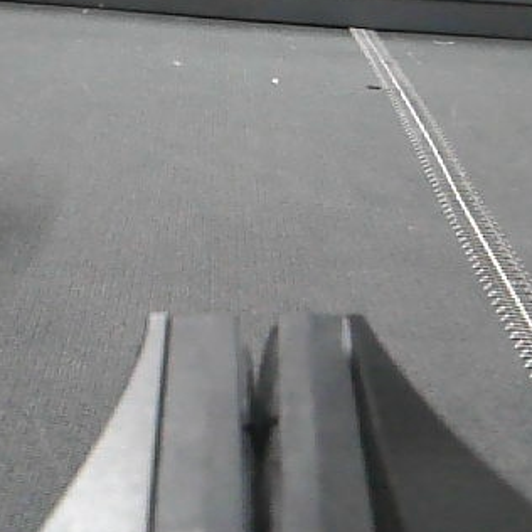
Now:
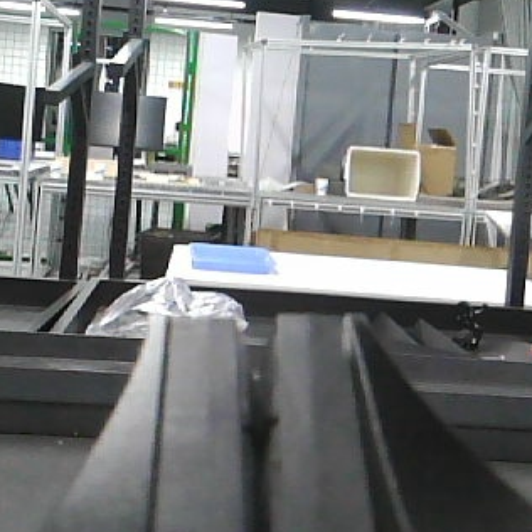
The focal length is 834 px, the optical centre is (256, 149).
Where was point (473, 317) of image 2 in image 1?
out of view
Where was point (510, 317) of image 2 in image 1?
out of view
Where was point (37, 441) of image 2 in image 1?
[61, 11]
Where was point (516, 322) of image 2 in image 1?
out of view
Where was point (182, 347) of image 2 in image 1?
on the gripper
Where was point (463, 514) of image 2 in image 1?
on the gripper
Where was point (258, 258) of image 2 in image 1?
out of view
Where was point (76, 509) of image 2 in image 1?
on the gripper
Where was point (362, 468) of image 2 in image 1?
on the gripper
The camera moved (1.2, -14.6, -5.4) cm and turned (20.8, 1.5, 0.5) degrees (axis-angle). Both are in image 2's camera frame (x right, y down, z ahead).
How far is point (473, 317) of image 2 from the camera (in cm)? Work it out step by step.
Same point in image 1: out of view, so can't triangulate
Estimated depth ≈ 192.1 cm
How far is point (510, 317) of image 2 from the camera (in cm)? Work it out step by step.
Same point in image 1: out of view, so can't triangulate
Estimated depth ≈ 204.7 cm
